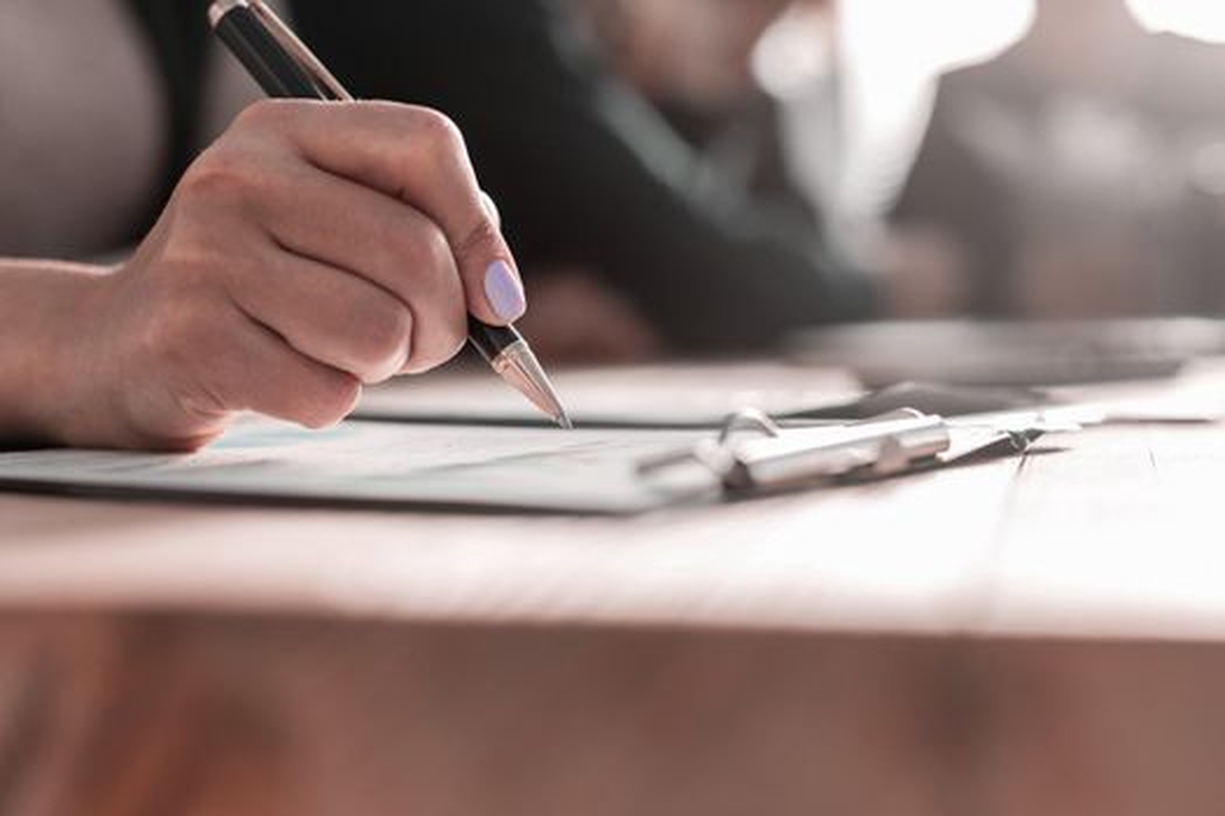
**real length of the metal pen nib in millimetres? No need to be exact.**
24 millimeters

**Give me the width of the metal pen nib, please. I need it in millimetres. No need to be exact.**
7 millimeters

